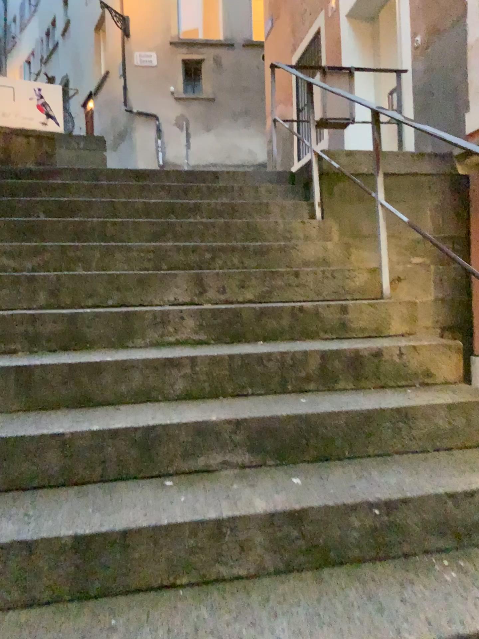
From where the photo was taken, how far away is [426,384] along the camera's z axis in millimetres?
2045

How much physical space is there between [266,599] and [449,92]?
12.8 feet

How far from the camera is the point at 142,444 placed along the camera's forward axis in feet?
5.19

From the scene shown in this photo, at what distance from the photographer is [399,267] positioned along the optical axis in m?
3.56

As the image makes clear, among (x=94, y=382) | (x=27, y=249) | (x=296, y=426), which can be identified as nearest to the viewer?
(x=296, y=426)

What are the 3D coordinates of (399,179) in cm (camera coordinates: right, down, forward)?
(117, -96, 384)

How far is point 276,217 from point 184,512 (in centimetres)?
244

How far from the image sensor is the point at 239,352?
6.55ft

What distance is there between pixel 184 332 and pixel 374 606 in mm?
1280

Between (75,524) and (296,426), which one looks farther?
(296,426)

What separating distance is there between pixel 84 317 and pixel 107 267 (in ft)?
1.54

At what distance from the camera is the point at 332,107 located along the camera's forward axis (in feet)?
15.4

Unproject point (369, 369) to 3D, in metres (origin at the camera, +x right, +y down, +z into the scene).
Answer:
(0.51, 0.22, 2.06)

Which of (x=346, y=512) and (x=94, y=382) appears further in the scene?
(x=94, y=382)

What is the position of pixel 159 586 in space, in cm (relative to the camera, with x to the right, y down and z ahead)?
(-19, 66, 128)

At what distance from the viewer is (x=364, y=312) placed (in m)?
2.48

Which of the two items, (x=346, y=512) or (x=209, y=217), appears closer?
(x=346, y=512)

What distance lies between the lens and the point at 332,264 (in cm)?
287

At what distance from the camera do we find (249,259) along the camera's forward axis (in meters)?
2.89

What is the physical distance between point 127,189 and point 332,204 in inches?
57.8

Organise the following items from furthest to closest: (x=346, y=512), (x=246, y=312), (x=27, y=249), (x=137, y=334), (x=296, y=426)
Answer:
(x=27, y=249), (x=246, y=312), (x=137, y=334), (x=296, y=426), (x=346, y=512)

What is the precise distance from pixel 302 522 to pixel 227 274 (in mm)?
1556

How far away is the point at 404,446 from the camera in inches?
68.3
